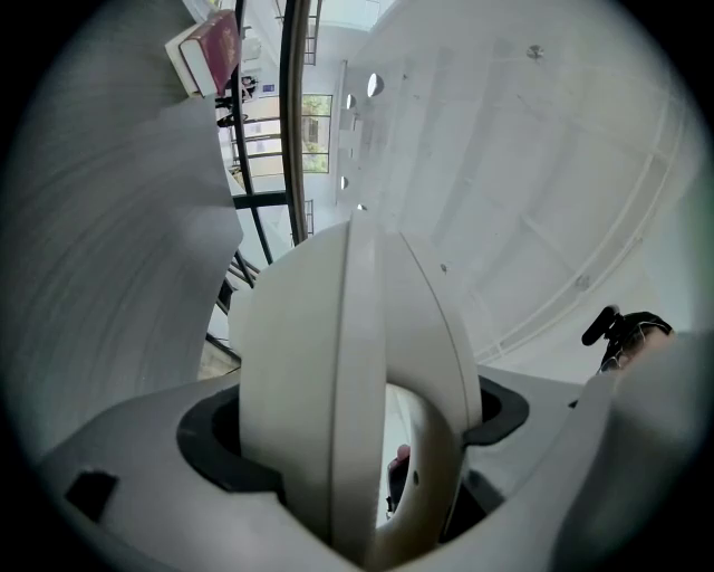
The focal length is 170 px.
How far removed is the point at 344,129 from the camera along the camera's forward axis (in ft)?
15.509

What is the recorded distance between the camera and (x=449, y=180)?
2.897 meters

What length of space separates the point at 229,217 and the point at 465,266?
3.473 metres

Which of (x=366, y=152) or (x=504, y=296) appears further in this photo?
(x=366, y=152)

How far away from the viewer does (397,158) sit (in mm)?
4199

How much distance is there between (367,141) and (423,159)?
279.6 centimetres

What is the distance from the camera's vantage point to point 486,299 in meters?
2.457

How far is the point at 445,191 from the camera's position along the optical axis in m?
3.058

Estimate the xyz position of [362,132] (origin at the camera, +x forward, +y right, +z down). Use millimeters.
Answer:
(4665, 154, -5232)

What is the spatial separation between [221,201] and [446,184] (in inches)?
152.66

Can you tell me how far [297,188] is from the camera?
2.171ft

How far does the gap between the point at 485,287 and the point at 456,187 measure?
2001 mm

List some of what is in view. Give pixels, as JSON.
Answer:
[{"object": "cream handset", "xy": [335, 369]}]

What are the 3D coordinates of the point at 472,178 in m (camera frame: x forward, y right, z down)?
(2.385, 2.056, -1.896)

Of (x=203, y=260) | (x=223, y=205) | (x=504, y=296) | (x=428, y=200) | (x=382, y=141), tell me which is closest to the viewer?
(x=203, y=260)

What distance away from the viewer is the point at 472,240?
266.0cm

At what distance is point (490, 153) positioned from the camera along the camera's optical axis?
1904mm
